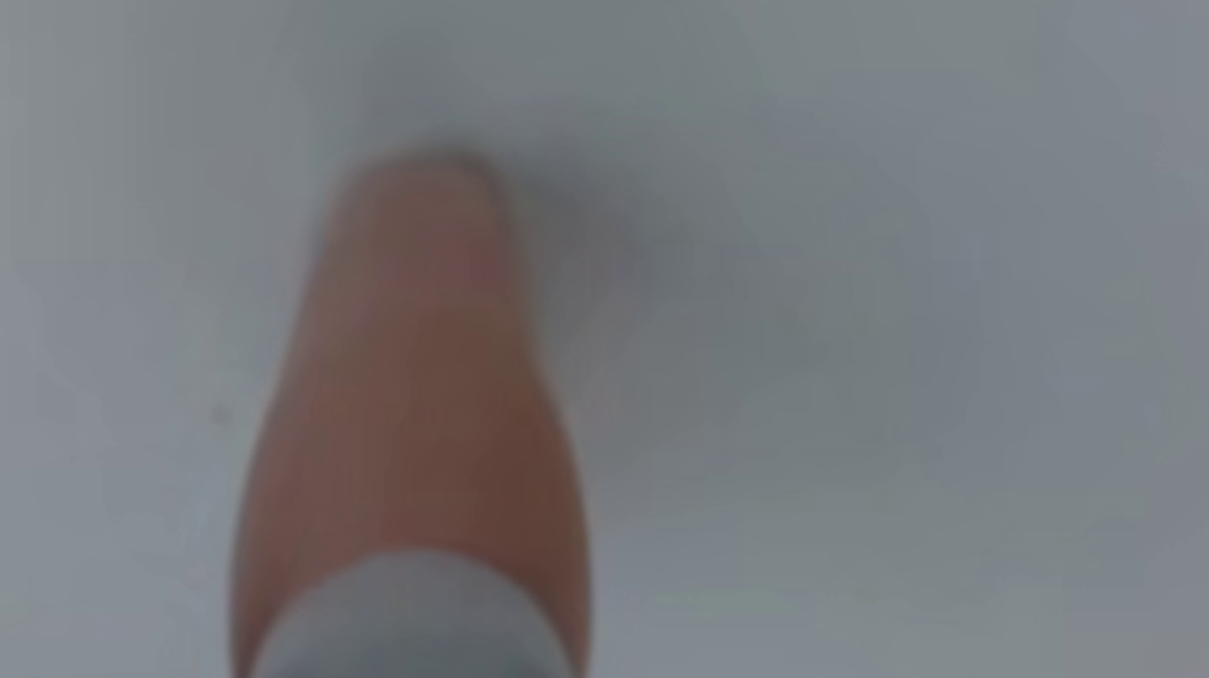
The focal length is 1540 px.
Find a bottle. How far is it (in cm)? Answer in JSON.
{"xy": [411, 568], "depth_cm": 14.1}
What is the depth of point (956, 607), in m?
0.262
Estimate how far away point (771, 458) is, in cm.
24.8
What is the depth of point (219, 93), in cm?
21.8
